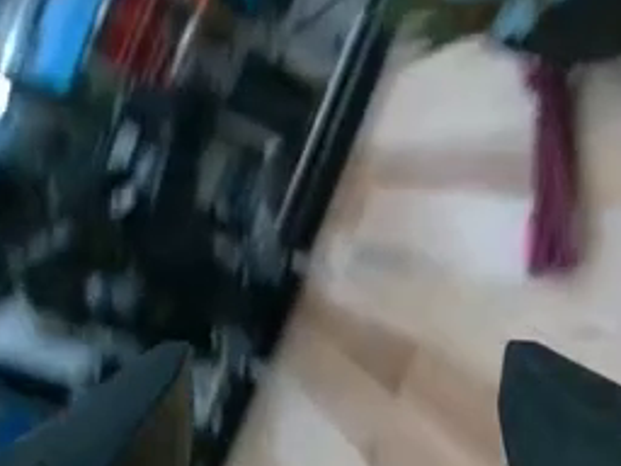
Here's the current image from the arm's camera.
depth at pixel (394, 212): 61.1 cm.
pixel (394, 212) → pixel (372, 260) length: 4.1 cm.
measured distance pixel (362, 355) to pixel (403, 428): 10.7 cm.
